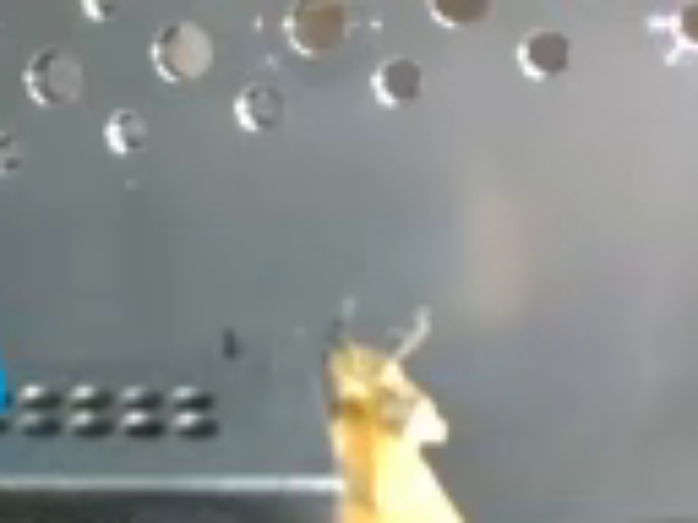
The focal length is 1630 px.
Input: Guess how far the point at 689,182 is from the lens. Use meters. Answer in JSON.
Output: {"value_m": 0.237}
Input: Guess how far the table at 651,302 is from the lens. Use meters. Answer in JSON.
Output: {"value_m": 0.241}
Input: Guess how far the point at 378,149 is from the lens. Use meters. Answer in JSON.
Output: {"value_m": 0.240}
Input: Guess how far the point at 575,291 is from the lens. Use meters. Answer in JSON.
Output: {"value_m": 0.241}
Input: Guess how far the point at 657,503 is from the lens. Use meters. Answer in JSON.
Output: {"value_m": 0.246}
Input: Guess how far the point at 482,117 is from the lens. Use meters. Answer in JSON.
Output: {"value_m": 0.238}
